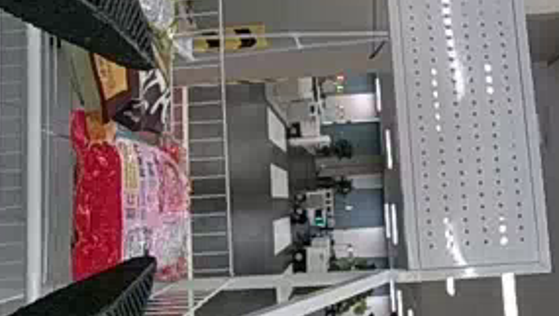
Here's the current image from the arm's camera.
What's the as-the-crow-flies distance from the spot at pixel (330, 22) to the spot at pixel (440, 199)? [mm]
1888 mm.
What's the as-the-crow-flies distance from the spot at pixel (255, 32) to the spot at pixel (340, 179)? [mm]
7288 mm.
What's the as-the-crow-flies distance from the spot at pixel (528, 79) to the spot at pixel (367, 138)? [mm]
8364 mm.
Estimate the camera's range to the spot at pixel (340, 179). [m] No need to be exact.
9.39 m.
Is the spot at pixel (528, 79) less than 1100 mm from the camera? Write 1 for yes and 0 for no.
1
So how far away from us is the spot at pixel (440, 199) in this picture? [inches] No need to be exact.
23 in.
